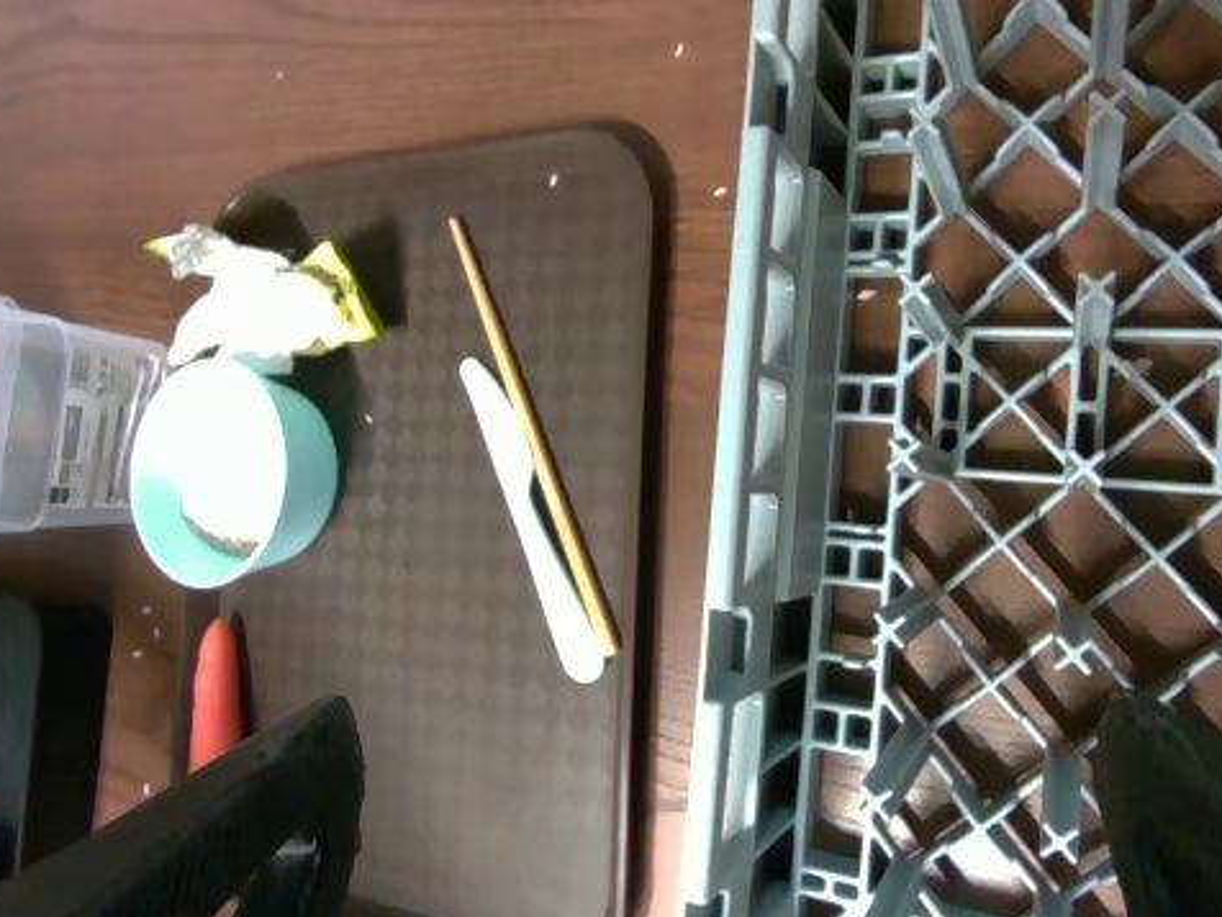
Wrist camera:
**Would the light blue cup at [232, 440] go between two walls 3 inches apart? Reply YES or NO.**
NO

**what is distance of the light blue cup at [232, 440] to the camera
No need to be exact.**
18 inches

